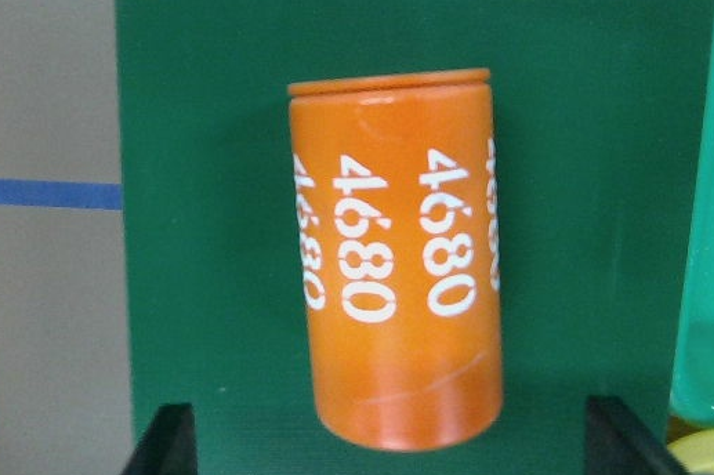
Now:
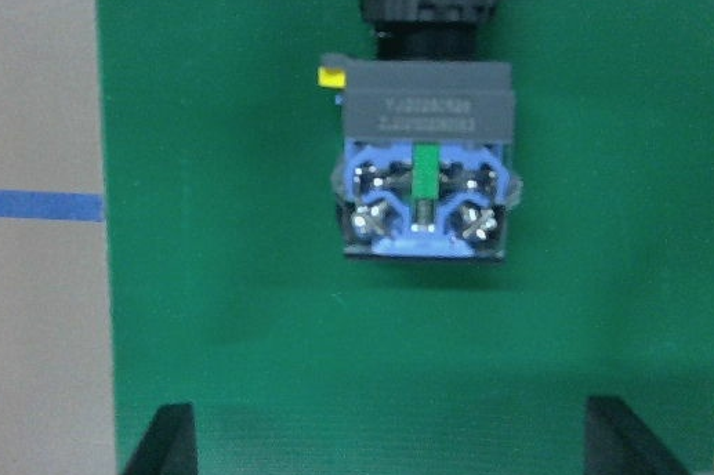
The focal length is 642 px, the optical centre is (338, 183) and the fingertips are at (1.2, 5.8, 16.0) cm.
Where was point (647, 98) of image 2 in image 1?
[606, 85]
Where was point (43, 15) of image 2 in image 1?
[60, 16]
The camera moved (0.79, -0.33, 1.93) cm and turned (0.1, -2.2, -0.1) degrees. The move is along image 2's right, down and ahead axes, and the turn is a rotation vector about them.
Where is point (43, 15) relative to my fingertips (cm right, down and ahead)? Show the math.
Match in image 1: (60, 16)
Lens distortion: small
Corrected for the turn = (60, 16) rotated by (-0.1, 2.2, 0.1) degrees = (89, 19)
Disparity in x = 89 − 43 = 46 px
Pixels from centre = 89 − 338 = -249 px
Depth = (focal length × move right − pixels from centre × move ahead) / disparity = (642 × 0.79 − (-249) × 1.93) / 46 = (507.18 − (-480.57)) / 46 = 987.75 / 46 = 21.5 cm
Right of the camera = (x − centre x) × depth / focal length = (43 − 338) × 21.5 / 642 = -9.9 cm
Down from the camera = (y − centre y) × depth / focal length = (15 − 183) × 21.5 / 642 = -5.6 cm
From the fingertips = (right, down, depth) − fingertips = (-9.9, -5.6, 21.5) − (1.2, 5.8, 16.0) = (-11.1, -11.4, 5.5) cm
Is that point where the fingertips would close? no
